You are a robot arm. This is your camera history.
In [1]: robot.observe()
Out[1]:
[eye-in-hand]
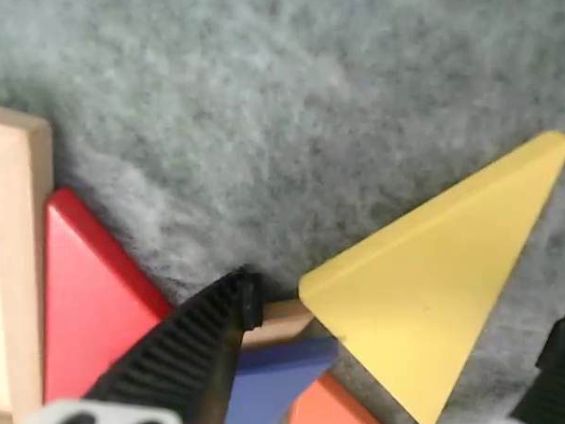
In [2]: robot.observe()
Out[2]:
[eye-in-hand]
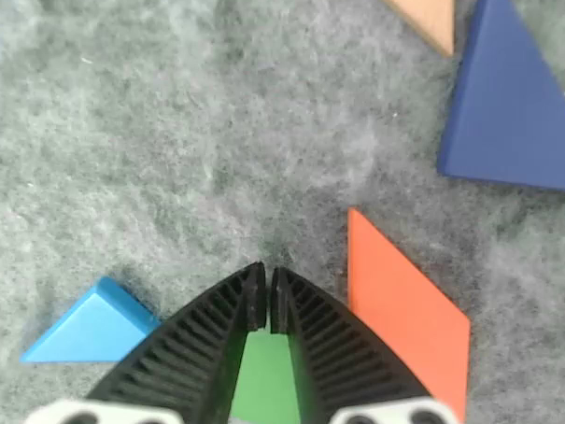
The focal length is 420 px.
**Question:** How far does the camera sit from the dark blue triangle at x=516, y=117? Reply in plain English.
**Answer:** Depth: 11 cm.

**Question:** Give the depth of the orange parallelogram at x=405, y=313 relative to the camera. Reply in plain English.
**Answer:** Roughly 12 cm from the viewpoint.

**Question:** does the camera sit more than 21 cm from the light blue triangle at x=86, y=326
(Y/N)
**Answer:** N.

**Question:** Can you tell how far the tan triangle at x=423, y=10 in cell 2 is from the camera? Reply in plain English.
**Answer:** About 10 cm from the camera.

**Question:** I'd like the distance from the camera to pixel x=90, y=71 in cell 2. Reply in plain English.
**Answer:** Close to 11 cm.

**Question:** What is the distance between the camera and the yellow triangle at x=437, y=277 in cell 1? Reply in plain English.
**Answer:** Looks like 10 cm.

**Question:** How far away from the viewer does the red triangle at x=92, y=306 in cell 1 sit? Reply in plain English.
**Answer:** It's 11 cm away.

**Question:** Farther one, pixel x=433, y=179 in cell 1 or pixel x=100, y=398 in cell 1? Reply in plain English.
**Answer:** I'd go with pixel x=433, y=179 in cell 1.

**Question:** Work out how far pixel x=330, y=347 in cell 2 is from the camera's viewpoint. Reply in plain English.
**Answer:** I'd estimate 9 cm.

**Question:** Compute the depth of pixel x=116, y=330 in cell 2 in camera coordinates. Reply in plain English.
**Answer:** 12 cm, roughly.

